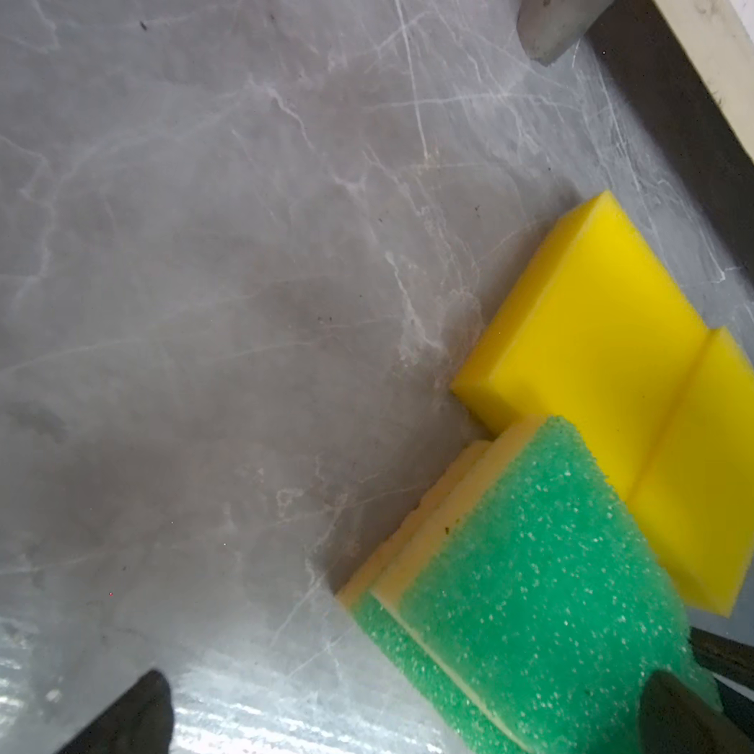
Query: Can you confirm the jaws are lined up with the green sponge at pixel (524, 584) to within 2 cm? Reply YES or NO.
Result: NO
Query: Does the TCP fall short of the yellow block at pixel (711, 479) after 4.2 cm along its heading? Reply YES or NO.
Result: YES
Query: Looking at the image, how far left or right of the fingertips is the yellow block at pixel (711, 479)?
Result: right 11.8 cm
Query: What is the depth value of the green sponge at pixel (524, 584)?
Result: 12.5 cm
